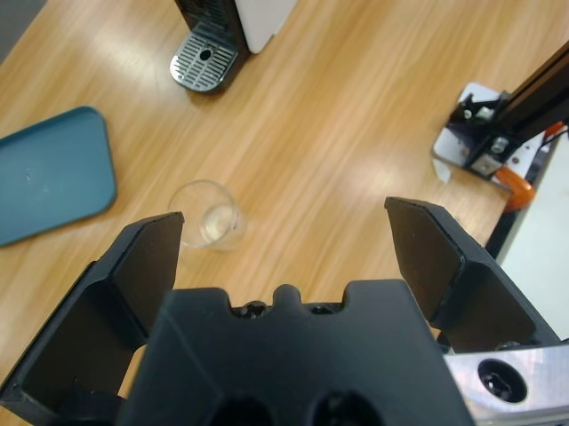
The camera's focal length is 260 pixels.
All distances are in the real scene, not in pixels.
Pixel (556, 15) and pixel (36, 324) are 0.854 meters apart.
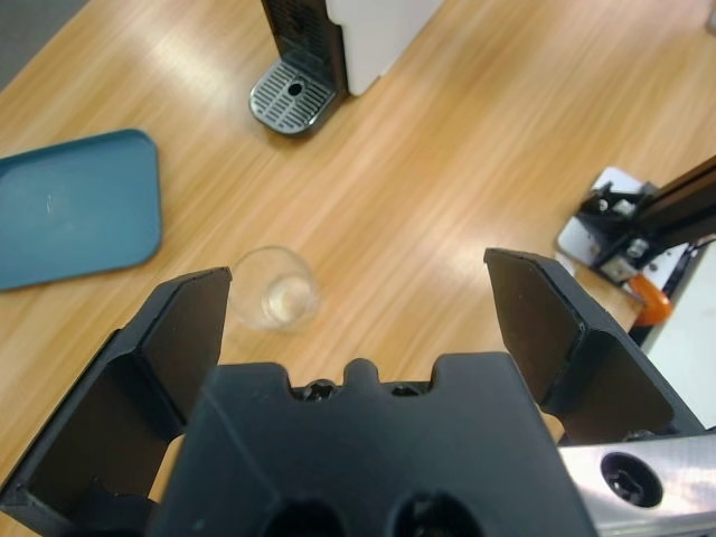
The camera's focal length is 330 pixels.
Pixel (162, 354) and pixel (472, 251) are 0.322 meters apart.
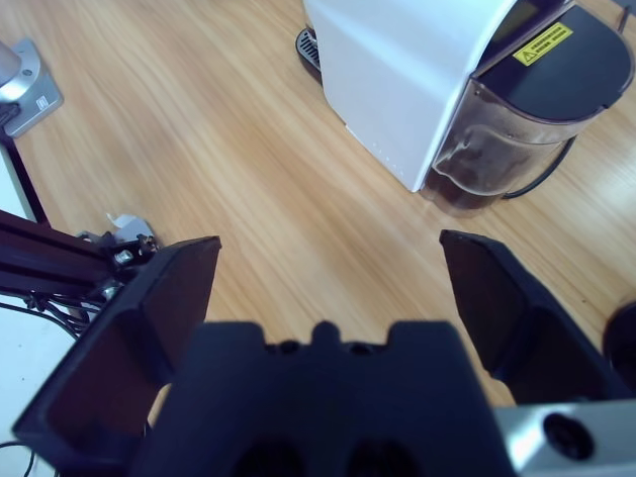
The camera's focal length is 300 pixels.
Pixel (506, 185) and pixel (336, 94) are 0.215 meters apart.
